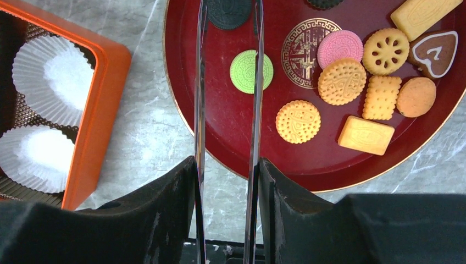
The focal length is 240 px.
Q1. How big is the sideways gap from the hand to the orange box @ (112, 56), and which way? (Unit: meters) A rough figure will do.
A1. Left: 0.11 m

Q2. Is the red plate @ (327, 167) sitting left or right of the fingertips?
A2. Right

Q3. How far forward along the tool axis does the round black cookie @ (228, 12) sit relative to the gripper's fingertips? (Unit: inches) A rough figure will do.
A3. 6 in

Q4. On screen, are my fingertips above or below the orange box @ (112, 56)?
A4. Below

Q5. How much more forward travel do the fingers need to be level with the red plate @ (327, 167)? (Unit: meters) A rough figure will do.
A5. 0.07 m

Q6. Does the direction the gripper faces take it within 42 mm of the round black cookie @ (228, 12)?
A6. Yes

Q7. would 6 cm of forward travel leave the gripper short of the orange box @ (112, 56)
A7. Yes

